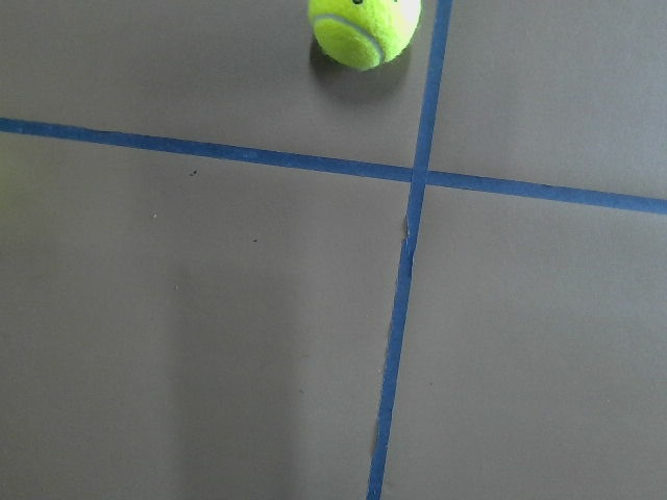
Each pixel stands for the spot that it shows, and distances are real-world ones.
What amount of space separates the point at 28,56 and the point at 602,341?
0.456 meters

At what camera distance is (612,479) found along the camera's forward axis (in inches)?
13.74

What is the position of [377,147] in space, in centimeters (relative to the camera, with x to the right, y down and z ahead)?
(3.0, -7.1, 33.7)

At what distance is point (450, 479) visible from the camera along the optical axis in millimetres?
353

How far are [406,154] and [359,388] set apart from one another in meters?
0.171

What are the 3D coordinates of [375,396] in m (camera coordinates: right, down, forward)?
(0.030, 0.108, 0.351)

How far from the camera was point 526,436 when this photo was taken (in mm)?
349

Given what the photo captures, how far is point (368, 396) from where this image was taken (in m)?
0.351

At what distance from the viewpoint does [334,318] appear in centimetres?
34.8

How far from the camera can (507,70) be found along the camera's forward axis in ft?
1.083

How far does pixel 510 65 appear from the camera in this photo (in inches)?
12.98

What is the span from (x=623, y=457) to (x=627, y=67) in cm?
27.6

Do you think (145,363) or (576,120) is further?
(145,363)

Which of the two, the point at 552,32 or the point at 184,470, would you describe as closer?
the point at 552,32

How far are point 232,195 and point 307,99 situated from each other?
0.086m

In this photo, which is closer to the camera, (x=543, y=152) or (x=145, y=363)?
(x=543, y=152)

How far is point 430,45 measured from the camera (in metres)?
0.331

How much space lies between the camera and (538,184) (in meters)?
0.335

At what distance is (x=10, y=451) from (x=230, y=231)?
0.788 feet

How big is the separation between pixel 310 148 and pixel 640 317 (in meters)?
0.262

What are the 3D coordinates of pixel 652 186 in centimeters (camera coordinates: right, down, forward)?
(22.0, -4.3, 33.2)
